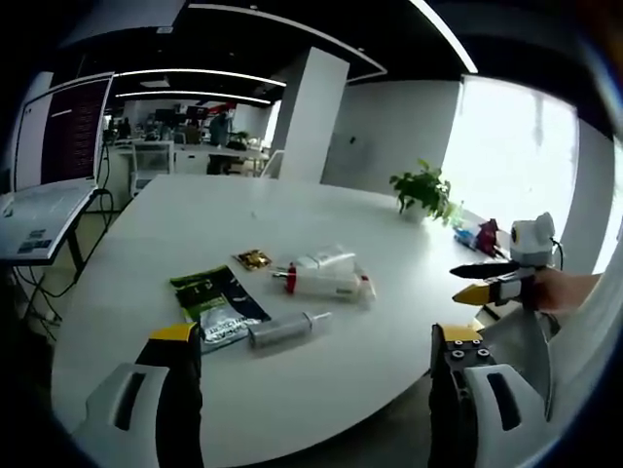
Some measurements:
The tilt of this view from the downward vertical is 66 degrees.
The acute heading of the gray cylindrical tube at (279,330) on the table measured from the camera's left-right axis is 31 degrees.
